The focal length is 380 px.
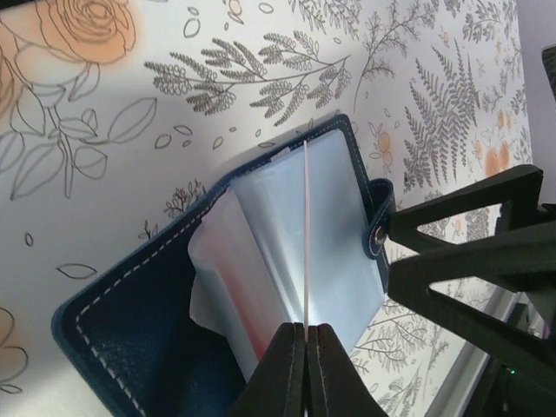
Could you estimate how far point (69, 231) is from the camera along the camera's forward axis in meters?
0.11

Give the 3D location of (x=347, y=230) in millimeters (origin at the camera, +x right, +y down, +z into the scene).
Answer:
(34, 11, 178)

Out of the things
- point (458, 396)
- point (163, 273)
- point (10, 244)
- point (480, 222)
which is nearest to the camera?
point (10, 244)

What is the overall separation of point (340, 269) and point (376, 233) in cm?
3.0

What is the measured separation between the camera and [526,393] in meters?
0.30

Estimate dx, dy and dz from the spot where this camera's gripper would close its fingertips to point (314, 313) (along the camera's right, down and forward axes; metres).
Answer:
(0.008, 0.011, 0.066)

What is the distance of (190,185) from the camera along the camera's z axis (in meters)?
0.13

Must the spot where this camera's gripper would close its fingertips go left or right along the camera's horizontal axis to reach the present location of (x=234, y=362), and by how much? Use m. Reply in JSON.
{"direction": "left", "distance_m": 0.023}

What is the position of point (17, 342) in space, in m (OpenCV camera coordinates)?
(-0.067, 0.035, 0.100)

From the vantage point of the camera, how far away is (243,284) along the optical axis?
0.14 meters

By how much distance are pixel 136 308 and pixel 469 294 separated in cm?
28.5

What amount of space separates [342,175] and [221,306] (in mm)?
84

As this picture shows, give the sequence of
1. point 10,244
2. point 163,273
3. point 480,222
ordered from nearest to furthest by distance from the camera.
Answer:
point 10,244, point 163,273, point 480,222

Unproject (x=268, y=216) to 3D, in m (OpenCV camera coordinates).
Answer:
(-0.003, 0.003, 0.144)

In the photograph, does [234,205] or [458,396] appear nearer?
[234,205]

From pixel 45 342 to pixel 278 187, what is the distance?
89mm

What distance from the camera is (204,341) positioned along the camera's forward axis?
5.24 inches

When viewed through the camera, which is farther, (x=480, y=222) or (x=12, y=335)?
(x=480, y=222)

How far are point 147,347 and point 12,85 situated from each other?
3.23 inches

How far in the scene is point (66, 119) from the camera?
107 mm

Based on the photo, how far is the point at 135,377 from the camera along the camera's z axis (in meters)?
0.12

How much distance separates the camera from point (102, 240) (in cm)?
11.4

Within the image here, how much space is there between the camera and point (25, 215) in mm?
101

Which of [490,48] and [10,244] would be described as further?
[490,48]

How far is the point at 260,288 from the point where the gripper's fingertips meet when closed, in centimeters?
5.0

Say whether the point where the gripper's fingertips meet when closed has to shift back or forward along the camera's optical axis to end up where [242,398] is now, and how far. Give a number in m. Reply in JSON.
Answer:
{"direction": "back", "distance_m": 0.037}

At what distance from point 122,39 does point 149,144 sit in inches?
1.28
